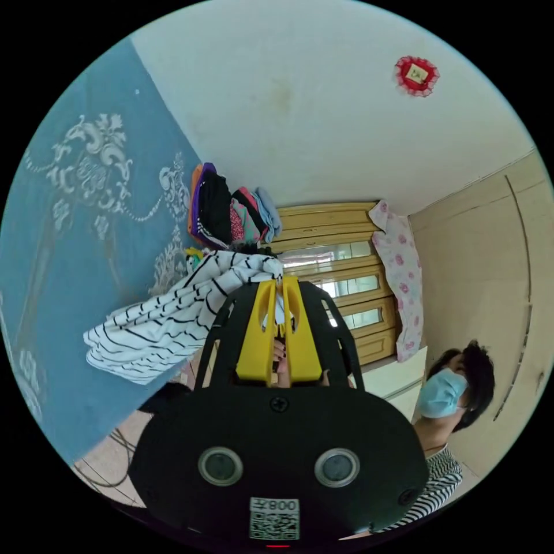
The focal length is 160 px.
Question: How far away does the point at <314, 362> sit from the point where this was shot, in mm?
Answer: 67 mm.

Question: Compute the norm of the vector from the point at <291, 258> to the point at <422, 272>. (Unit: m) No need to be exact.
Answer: 2.31 m.

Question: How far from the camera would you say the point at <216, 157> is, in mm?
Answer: 997 mm.

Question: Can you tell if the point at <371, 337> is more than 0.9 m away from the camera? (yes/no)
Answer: Yes.

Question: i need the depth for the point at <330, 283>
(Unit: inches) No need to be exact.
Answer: 82 in.

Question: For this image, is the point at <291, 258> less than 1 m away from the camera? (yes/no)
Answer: No.

